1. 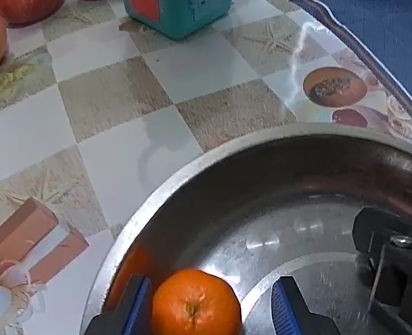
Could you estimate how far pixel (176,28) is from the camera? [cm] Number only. 25.7
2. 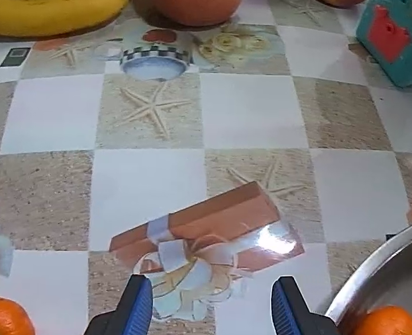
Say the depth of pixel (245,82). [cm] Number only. 24.3
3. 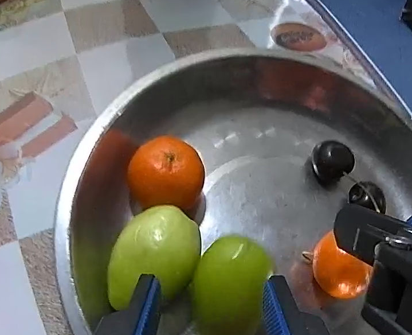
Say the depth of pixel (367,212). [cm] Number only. 12.4
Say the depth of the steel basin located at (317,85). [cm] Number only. 22.7
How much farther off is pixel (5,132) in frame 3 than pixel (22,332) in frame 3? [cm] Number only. 5.3
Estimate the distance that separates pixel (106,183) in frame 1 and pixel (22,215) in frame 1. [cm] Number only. 5.6
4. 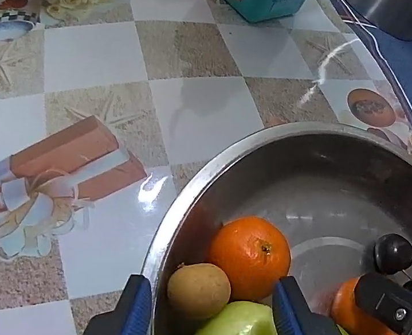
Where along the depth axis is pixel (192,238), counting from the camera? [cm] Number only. 15.9
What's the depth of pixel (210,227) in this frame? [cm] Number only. 17.1
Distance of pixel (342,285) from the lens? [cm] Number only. 17.6
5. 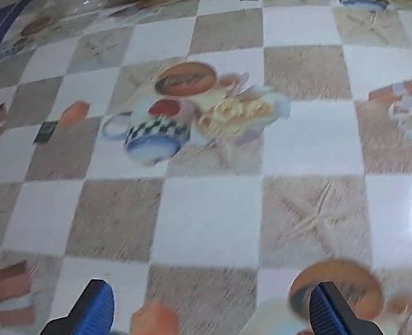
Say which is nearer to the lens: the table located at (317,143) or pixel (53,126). table located at (317,143)
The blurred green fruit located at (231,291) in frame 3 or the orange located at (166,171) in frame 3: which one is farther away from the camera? orange
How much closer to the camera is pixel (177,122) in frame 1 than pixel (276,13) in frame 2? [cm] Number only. 6.9
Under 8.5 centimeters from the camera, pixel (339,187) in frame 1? no
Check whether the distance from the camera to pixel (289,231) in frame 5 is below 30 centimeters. yes
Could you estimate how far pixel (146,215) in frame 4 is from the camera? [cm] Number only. 18.3
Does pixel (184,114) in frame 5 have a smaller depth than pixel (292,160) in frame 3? no
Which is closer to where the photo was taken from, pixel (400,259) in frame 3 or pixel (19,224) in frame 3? pixel (400,259) in frame 3
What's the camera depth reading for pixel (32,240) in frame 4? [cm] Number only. 16.0
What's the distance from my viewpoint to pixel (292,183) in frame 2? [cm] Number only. 20.9
